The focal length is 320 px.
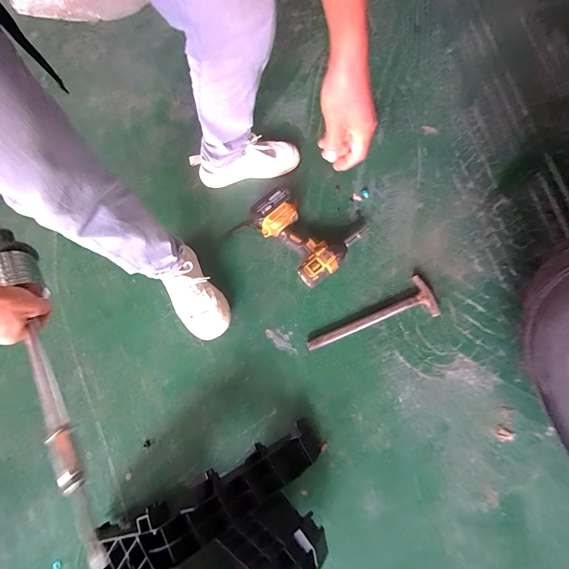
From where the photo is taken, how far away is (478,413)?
0.62 metres

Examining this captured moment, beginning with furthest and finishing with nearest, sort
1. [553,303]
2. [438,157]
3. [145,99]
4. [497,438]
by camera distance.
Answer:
1. [145,99]
2. [438,157]
3. [497,438]
4. [553,303]

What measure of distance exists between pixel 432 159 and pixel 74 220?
0.82 m

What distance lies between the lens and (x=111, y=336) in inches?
31.95

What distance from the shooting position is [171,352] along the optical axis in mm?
771

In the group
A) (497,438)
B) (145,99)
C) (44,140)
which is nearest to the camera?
(44,140)

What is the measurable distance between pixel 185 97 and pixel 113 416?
938 mm

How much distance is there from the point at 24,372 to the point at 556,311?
108.5 centimetres

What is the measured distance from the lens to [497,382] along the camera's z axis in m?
0.63

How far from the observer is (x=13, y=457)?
77.1 centimetres

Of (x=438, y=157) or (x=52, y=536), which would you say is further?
(x=438, y=157)

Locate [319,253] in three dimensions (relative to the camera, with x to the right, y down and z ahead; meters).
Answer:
(0.083, -0.074, 0.716)

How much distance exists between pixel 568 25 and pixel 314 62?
0.78m

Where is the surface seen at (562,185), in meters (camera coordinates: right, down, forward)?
(0.707, -0.251, 0.717)

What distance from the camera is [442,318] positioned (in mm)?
684

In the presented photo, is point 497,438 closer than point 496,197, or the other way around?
point 497,438

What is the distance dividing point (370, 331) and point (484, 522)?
38.5cm

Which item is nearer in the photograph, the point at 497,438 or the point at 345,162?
the point at 345,162

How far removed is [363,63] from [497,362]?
631 mm

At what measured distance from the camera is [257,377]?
0.72m

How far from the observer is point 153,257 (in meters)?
0.62

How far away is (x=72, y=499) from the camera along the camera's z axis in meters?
0.72

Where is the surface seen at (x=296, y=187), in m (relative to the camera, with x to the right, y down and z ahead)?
(0.036, -0.269, 0.850)
